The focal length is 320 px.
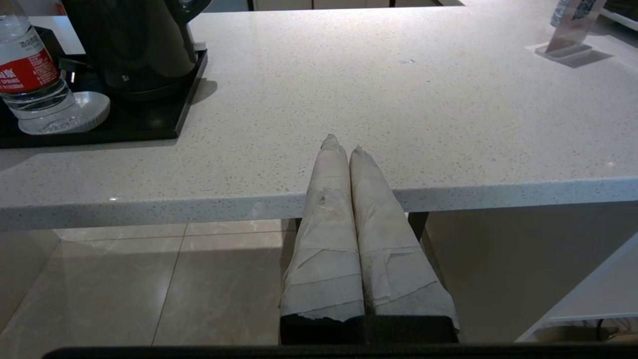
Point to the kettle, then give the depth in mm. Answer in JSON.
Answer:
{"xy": [134, 45], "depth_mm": 401}

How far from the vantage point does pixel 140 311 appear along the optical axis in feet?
3.522

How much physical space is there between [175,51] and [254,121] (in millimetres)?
158

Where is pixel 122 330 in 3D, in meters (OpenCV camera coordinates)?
(-0.653, 0.493, 1.033)

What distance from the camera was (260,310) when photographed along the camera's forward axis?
3.536ft

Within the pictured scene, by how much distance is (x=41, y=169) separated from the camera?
34.7 centimetres

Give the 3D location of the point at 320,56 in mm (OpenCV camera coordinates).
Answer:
(-1, -210, 537)

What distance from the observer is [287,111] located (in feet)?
1.395

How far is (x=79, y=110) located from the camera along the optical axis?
0.393 m

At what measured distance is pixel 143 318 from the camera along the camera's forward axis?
1059 millimetres

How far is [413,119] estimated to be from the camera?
1.367 feet

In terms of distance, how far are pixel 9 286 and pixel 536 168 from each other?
1.516 metres

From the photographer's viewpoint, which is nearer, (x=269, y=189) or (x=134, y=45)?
(x=269, y=189)

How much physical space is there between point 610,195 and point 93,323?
1368 millimetres

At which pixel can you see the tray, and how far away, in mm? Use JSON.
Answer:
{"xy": [164, 120], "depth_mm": 411}

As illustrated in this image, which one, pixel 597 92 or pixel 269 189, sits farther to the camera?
pixel 597 92

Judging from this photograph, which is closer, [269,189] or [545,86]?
[269,189]

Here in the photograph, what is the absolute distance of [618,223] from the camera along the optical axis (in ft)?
1.521

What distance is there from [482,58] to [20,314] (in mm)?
1544
